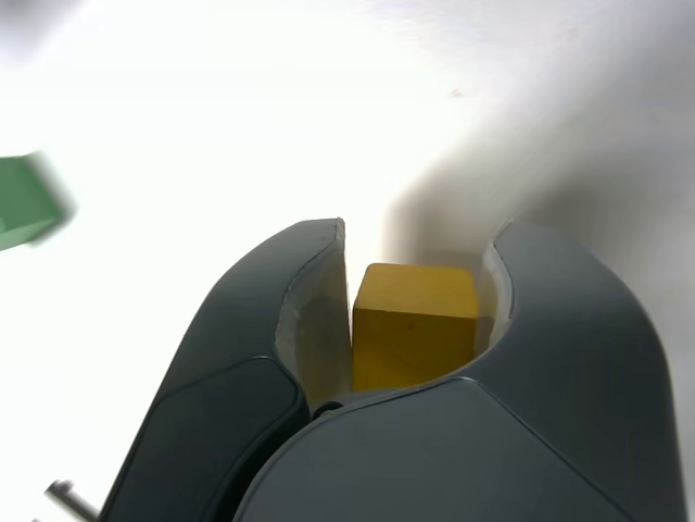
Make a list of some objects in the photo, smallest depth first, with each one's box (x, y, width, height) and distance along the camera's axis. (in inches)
green block: [0, 154, 63, 96], 9.3 in
gray metal rod: [45, 481, 54, 41], 13.0 in

